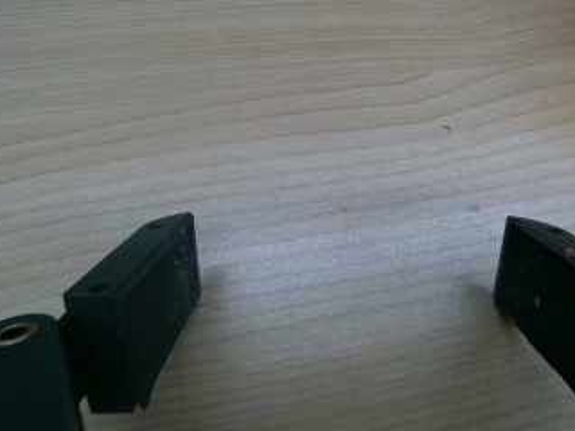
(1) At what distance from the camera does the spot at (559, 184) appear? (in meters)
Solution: Close to 0.114m.
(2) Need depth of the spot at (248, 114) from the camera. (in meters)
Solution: The spot at (248, 114) sits about 0.133m away.
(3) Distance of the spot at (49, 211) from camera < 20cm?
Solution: Yes.
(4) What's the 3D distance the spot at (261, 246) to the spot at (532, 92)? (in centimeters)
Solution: Close to 11.0cm.
